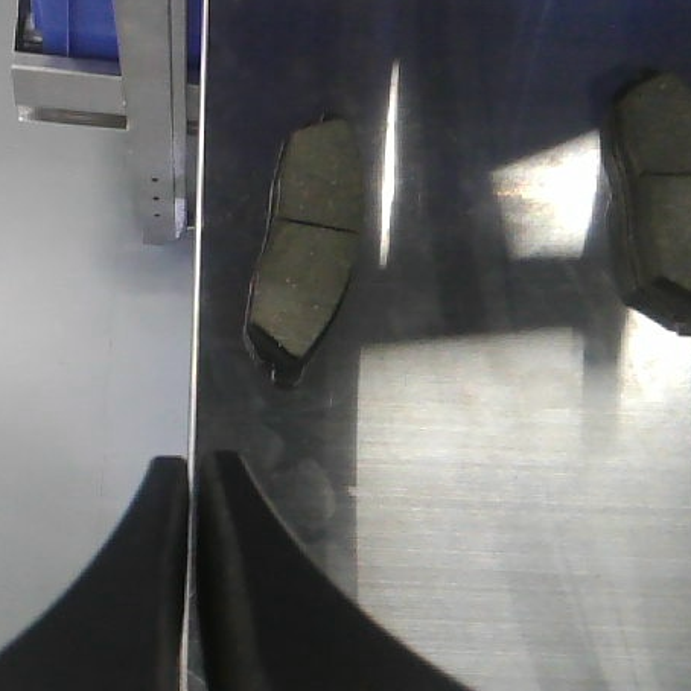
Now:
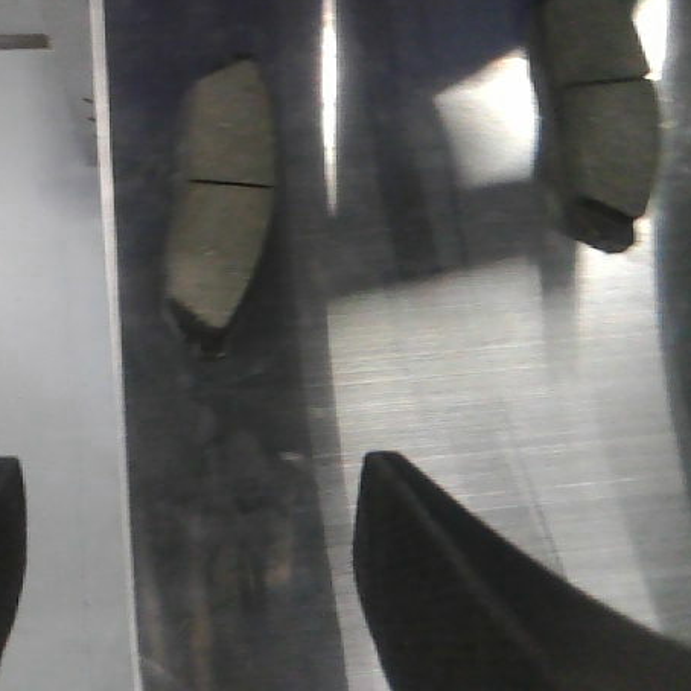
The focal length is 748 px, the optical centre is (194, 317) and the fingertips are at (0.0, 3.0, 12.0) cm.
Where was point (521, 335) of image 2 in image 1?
[560, 402]
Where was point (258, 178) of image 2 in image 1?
[345, 223]
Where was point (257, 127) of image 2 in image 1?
[347, 178]
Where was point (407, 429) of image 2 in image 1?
[447, 479]
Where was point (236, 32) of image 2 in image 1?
[329, 96]
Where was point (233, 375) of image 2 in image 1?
[304, 405]
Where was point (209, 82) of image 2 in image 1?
[304, 135]
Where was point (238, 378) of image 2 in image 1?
[308, 408]
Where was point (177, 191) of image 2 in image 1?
[266, 228]
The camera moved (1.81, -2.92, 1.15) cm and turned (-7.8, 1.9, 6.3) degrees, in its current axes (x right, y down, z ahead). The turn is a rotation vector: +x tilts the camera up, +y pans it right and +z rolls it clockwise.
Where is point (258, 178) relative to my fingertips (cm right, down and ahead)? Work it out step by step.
Same point in image 1: (345, 223)
Lens distortion: small
Without the rotation = (345, 223) rotated by (7.8, -1.9, -6.3) degrees = (306, 103)
Parallax in y = 103 − 178 = -75 px
Pixels from centre = 103 − 317 = -214 px
Depth = (focal length × move down − pixels from centre × move ahead) / parallax = (748 × (-2.92) − (-214) × 1.15) / (-75) = (-2184.16 − (-246.1)) / (-75) = -1938.06 / (-75) = 25.8 cm
Right of the camera = (x − centre x) × depth / focal length = (258 − 194) × 25.8 / 748 = 2.2 cm
Down from the camera = (y − centre y) × depth / focal length = (178 − 317) × 25.8 / 748 = -4.8 cm
From the fingertips = (right, down, depth) − fingertips = (2.2, -4.8, 25.8) − (0.0, 3.0, 12.0) = (2.2, -7.8, 13.8) cm
Between the fingers? no
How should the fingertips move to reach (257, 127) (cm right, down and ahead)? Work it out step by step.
Same point in image 1: (347, 178)
Lens distortion: small
Without the rotation = (347, 178) rotated by (7.8, -1.9, -6.3) degrees = (304, 55)
Parallax in y = 55 − 127 = -72 px
Pixels from centre = 55 − 317 = -262 px
Depth = (focal length × move down − pixels from centre × move ahead) / parallax = (748 × (-2.92) − (-262) × 1.15) / (-72) = (-2184.16 − (-301.3)) / (-72) = -1882.86 / (-72) = 26.2 cm
Right of the camera = (x − centre x) × depth / focal length = (257 − 194) × 26.2 / 748 = 2.2 cm
Down from the camera = (y − centre y) × depth / focal length = (127 − 317) × 26.2 / 748 = -6.7 cm
From the fingertips = (right, down, depth) − fingertips = (2.2, -6.7, 26.2) − (0.0, 3.0, 12.0) = (2.2, -9.7, 14.2) cm
Between the fingers? no
